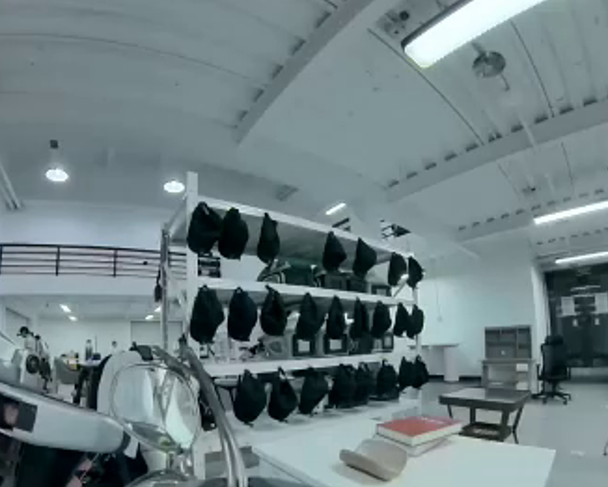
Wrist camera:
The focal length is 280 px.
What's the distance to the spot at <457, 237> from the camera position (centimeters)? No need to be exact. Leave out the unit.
477
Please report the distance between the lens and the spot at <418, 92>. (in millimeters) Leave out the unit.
2204
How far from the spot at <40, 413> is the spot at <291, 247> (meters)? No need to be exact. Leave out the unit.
2.00
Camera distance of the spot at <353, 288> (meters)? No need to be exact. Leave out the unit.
2.19
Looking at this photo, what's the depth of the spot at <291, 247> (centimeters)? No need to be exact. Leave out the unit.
210
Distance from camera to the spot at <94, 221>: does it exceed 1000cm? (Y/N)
N.
